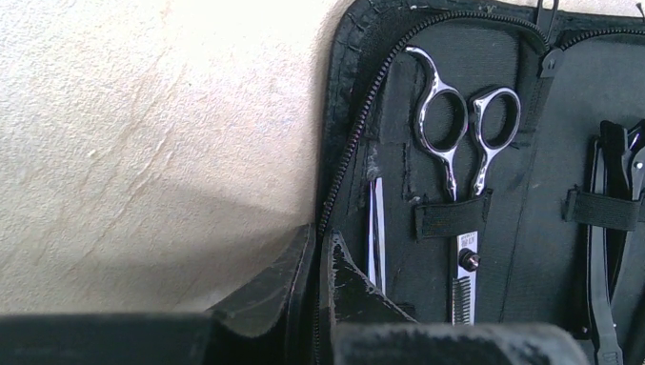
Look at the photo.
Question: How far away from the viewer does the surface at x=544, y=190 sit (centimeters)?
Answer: 19.4 centimeters.

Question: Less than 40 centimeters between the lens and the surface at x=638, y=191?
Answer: yes

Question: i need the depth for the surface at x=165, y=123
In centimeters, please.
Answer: Depth: 11.8 centimeters.

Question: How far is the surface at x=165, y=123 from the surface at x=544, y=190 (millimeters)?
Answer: 172 millimeters or so.

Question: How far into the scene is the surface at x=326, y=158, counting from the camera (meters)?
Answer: Somewhere near 0.141 meters.

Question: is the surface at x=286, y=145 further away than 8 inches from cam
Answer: no

